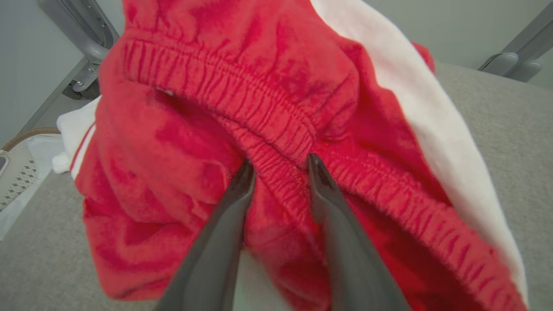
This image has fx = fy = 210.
The distance between the lens and the spot at (x=486, y=15) is 34.4 centimetres.
Relative to the spot at (x=69, y=248), the spot at (x=478, y=22) is further back by 24.3 centimetres.
Looking through the camera, the spot at (x=49, y=231) is about 11.9 centimetres away.
Along the camera's viewing axis, the spot at (x=487, y=45) is 38.3 centimetres out.
The spot at (x=486, y=15) and the spot at (x=69, y=248) are 61.1 centimetres apart.
The spot at (x=91, y=210) has a depth from the camera of 11.1 centimetres.
